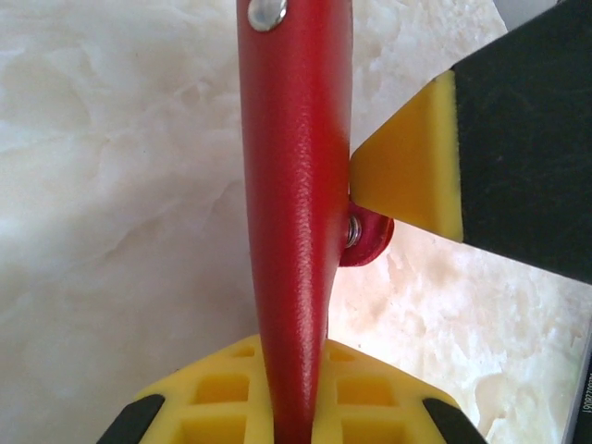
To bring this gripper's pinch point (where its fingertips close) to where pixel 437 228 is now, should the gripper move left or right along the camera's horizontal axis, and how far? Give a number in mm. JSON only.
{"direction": "right", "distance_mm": 29}

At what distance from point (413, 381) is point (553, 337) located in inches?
11.03

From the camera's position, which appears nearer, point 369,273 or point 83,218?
point 83,218

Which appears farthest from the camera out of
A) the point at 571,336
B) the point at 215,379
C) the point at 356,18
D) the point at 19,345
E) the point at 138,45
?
the point at 571,336

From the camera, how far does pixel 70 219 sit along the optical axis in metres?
0.11

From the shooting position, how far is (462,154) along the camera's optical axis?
70 millimetres

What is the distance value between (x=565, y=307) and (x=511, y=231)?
31.8 cm

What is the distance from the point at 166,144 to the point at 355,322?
0.353ft

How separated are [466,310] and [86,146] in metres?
0.21

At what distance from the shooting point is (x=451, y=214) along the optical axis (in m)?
0.07

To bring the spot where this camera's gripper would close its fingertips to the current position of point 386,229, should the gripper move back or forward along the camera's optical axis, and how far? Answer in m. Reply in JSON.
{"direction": "forward", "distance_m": 0.018}

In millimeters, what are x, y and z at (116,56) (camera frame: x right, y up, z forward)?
(-61, 59, 127)

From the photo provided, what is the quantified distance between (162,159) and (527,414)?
0.26 metres

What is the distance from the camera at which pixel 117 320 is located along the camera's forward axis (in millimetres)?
107

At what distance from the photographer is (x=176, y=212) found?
0.13 m

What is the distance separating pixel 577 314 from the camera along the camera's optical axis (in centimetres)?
31.8

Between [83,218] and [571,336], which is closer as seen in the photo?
[83,218]

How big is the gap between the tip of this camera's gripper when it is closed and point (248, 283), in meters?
0.05

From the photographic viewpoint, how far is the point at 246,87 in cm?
5.6

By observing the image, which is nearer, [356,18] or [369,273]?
[369,273]

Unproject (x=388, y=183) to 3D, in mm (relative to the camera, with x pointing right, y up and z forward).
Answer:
(24, 10, 87)

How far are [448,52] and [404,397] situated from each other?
31.4cm

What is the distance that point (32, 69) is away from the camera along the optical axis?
4.36 inches

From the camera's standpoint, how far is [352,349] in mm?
84

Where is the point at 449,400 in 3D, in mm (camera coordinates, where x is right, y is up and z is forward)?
(28, -31, 63)

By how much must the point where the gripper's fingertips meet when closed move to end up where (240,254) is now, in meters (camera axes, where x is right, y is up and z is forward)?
(-0.019, 0.023, 0.043)

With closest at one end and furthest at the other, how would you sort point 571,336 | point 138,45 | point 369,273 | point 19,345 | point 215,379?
point 215,379 → point 19,345 → point 138,45 → point 369,273 → point 571,336
